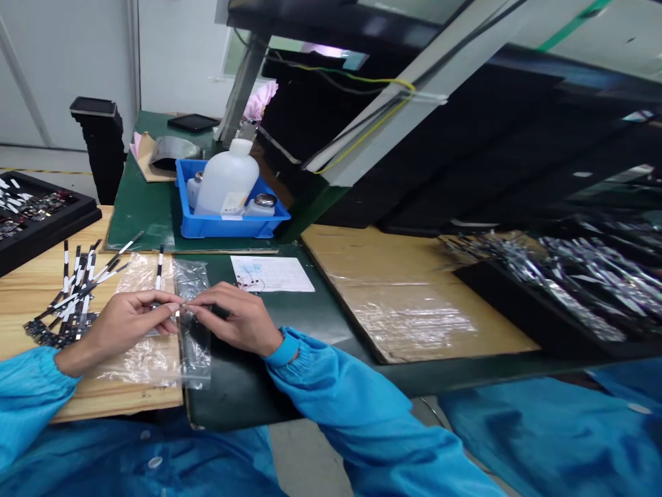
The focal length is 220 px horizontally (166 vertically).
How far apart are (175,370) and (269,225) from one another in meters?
0.358

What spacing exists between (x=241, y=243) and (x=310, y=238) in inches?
7.25

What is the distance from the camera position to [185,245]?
364 mm

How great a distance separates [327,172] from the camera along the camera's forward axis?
0.400m

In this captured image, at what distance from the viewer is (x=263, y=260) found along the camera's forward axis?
0.460m

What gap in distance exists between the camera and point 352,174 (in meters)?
0.404

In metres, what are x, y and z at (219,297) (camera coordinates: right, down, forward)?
(-0.116, 0.080, 0.247)

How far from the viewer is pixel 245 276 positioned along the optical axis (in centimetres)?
40.6

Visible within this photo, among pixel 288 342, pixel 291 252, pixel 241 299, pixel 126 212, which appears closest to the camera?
pixel 241 299

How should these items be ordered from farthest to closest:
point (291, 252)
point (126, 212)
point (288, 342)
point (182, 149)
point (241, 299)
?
point (182, 149) > point (291, 252) > point (126, 212) > point (288, 342) > point (241, 299)

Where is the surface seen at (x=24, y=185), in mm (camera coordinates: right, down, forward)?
(-533, -166, 194)

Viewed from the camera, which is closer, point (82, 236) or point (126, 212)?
point (82, 236)

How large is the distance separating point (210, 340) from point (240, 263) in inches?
7.64

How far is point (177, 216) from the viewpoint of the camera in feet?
1.322

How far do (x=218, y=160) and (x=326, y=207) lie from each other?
0.222 metres

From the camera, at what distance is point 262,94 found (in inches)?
46.82

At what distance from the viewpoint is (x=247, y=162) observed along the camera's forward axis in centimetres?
33.8

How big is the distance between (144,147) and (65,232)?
0.468m

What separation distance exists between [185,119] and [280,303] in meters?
1.096

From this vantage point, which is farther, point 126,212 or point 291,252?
point 291,252

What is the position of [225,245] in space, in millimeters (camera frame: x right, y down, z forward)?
(-181, -7, 414)

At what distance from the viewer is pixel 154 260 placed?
0.309 metres
